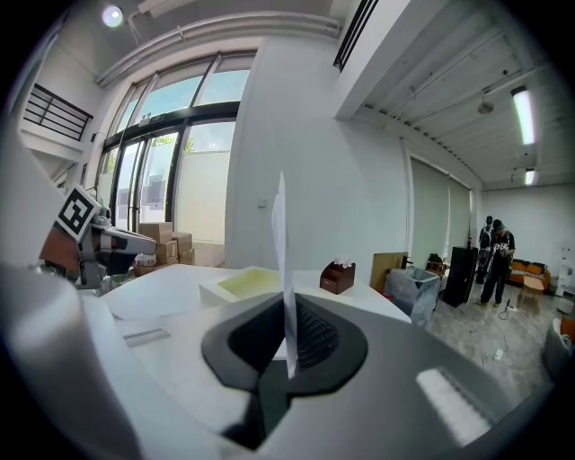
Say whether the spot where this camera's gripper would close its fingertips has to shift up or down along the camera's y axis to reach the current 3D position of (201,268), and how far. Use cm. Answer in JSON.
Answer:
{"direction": "down", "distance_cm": 22.0}

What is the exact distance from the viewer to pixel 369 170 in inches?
57.44

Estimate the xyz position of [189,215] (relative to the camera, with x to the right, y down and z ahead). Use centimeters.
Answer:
(-139.2, -15.9, 162.3)

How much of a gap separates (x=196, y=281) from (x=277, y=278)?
425 mm

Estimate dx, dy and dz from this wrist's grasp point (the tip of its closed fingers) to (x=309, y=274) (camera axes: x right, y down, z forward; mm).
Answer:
(125, 234, 678)

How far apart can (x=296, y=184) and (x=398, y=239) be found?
1.533m

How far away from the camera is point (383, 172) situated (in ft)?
4.860

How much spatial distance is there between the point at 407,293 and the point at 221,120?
3.275 meters

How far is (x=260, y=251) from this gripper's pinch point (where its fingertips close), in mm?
1310

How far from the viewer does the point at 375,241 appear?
1496mm

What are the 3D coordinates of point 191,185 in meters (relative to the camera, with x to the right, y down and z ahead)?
(-1.367, -0.575, 1.611)

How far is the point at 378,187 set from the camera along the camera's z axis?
4.850ft

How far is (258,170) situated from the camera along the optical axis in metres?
1.334

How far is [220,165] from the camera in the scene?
1638mm

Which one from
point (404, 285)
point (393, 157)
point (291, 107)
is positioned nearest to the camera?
point (404, 285)

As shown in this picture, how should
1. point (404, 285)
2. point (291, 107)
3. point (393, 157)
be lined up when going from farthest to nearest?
1. point (393, 157)
2. point (291, 107)
3. point (404, 285)

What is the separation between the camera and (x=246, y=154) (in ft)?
4.312

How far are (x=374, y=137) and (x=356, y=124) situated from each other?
30.3cm

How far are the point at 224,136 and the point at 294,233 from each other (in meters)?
1.702

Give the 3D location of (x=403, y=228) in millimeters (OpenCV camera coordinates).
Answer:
(1567, 27, 1544)

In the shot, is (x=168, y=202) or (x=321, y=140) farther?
(x=168, y=202)

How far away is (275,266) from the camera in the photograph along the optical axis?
138.6 cm

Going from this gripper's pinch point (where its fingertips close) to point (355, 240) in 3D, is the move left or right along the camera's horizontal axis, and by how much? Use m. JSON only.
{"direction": "right", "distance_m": 0.759}

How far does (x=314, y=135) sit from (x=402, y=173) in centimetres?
135.7

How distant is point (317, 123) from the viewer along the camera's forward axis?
137.5 cm

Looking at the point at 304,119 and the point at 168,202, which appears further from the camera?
the point at 168,202
